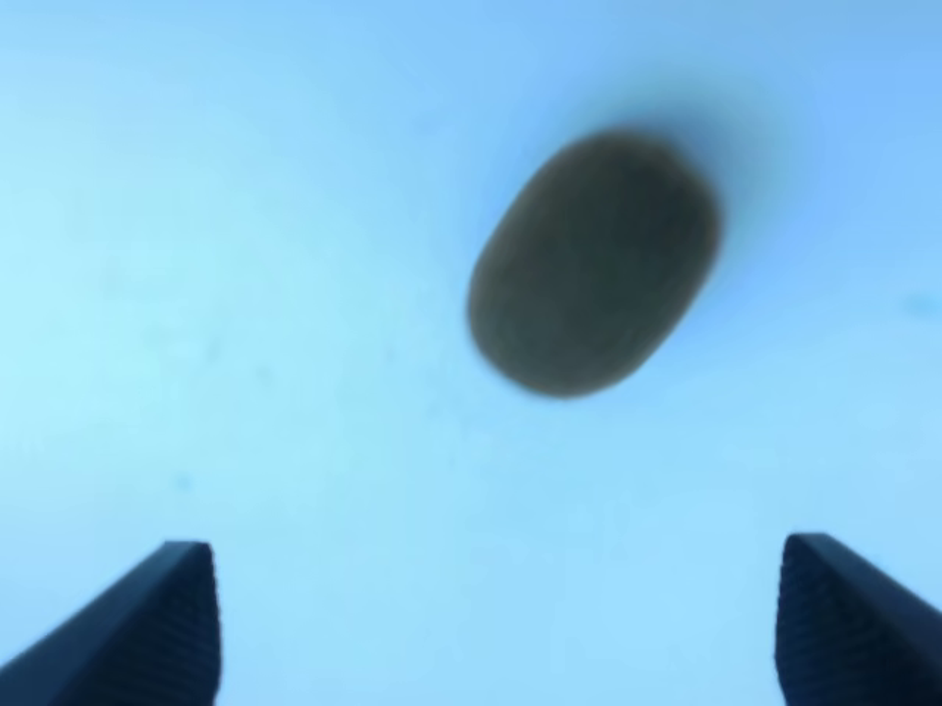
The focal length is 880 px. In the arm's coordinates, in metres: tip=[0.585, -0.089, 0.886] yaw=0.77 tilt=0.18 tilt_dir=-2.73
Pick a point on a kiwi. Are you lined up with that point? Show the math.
Kiwi: pixel (598, 262)
Going straight down, the gripper lands at: (559, 337)
Error right in the picture: about 0.008 m
Error up in the picture: about 0.020 m
Picture right, in the arm's axes = (cos(yaw), sin(yaw)) = (cos(0.77), sin(0.77)) = (0.718, 0.696)
Picture up, in the arm's axes = (-sin(yaw), cos(yaw)) = (-0.696, 0.718)
Move = error right * picture right + error up * picture up = 0.008 * (0.718, 0.696) + 0.020 * (-0.696, 0.718) = (-0.008, 0.020) m
Target = tip + move = (0.585, -0.089) + (-0.008, 0.020) = (0.577, -0.069) m
Length of the move = sqrt((-0.008)^2 + 0.020^2) = 0.022 m
Lined up (within 0.02 m)? 0.022 >= 0.02, so no
